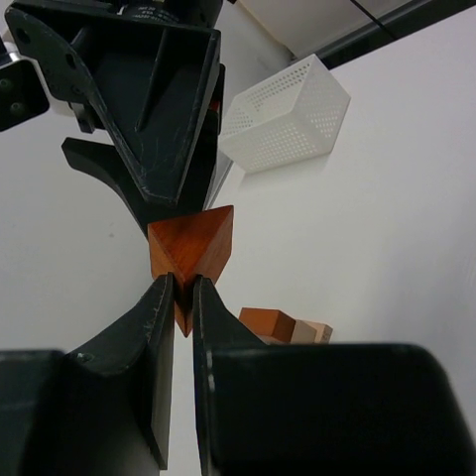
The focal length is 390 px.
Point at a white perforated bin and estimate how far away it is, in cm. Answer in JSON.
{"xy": [284, 121], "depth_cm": 58.1}
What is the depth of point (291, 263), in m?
0.543
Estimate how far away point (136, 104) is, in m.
0.164
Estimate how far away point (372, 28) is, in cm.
83.9
